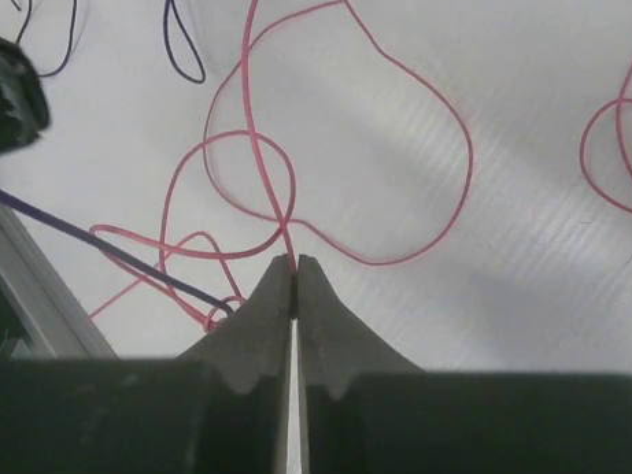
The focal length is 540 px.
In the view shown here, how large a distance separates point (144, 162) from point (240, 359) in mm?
240

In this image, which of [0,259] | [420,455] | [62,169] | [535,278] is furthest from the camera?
[0,259]

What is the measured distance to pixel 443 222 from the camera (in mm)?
210

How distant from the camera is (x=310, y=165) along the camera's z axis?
0.24m

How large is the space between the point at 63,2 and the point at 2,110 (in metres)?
0.33

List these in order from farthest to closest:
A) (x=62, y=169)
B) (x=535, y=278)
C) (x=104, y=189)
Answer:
(x=62, y=169) → (x=104, y=189) → (x=535, y=278)

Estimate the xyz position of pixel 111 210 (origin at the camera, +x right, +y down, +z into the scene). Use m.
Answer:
(-0.120, -0.016, 0.309)

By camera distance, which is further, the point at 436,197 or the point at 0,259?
the point at 0,259

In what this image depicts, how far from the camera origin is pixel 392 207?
221 millimetres

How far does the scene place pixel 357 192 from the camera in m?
0.23

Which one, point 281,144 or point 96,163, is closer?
point 281,144

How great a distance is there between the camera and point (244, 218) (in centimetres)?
25.9

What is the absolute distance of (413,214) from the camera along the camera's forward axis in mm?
216

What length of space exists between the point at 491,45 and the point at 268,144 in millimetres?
107

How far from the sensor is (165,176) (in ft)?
0.94

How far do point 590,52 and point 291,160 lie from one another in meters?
0.13

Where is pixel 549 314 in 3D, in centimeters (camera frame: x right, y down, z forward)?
(8.1, 2.7, 19.0)

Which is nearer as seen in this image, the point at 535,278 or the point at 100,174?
the point at 535,278

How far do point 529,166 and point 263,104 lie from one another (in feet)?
0.41

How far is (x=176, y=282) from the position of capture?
0.28 meters

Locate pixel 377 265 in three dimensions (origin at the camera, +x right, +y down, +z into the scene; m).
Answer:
(0.025, 0.011, 0.223)

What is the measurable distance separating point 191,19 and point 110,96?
72 millimetres

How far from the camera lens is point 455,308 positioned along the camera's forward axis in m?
0.21
